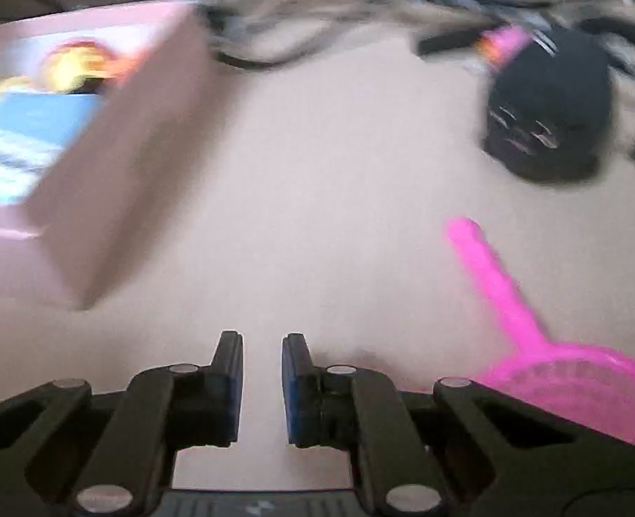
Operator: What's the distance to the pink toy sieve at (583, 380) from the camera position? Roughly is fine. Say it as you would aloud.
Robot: seventeen centimetres
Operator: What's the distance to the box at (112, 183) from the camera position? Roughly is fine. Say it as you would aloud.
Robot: twenty-four centimetres
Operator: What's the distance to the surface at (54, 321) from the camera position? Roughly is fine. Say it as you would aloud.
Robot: twenty-three centimetres
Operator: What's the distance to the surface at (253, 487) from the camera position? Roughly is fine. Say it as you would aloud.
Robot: seventeen centimetres
